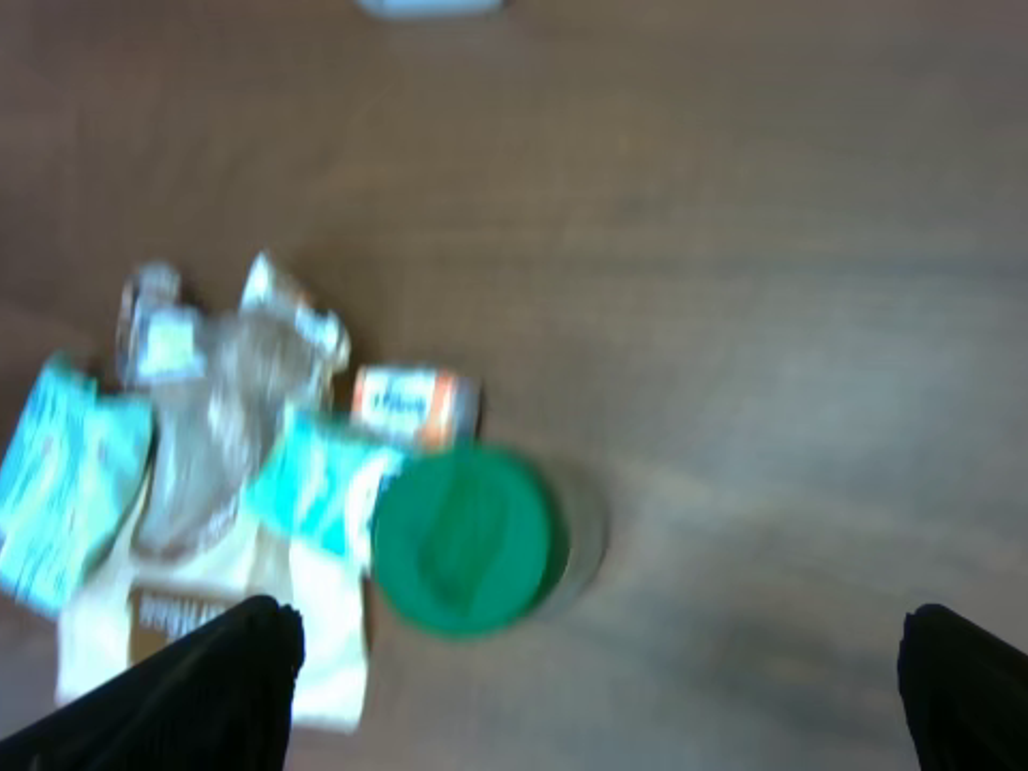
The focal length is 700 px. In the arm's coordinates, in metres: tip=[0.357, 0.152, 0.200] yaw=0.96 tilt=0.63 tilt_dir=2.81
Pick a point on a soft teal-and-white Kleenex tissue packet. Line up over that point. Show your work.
Soft teal-and-white Kleenex tissue packet: at (69, 480)
Spot straight below the gripper: (713, 549)
Offset right in the picture ≈ -0.315 m
Offset up in the picture ≈ 0.028 m
Picture right, in the arm's axes = (cos(yaw), sin(yaw)) = (cos(0.96), sin(0.96)) = (0.574, 0.819)
Picture up, in the arm's axes = (-sin(yaw), cos(yaw)) = (-0.819, 0.574)
Move = offset right * picture right + offset up * picture up = -0.315 * (0.574, 0.819) + 0.028 * (-0.819, 0.574) = (-0.204, -0.242) m
Target = tip + move = (0.357, 0.152) + (-0.204, -0.242) = (0.153, -0.090) m
Length of the move = sqrt((-0.204)^2 + (-0.242)^2) = 0.317 m
Already lined up (within 0.02 m)? 0.317 >= 0.02, so no
